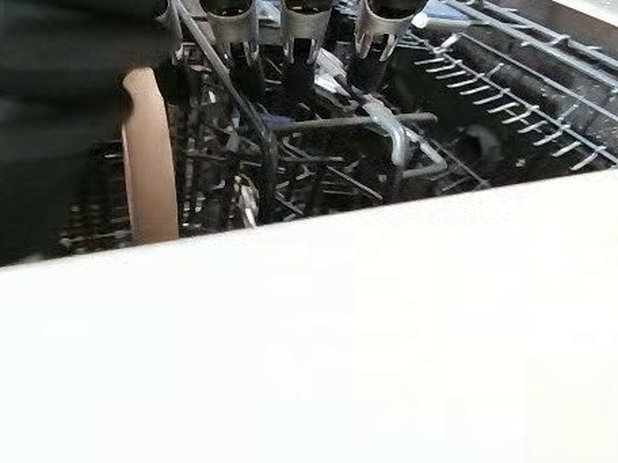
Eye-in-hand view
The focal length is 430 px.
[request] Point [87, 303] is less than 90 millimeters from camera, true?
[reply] Yep.
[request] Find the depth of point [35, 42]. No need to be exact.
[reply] 6 centimeters.
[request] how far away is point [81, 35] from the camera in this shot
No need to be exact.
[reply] 6 centimeters.
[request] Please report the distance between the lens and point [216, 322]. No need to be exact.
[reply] 6 centimeters.
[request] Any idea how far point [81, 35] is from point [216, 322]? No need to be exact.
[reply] 5 centimeters.
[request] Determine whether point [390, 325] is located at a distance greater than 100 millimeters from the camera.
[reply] Nope.
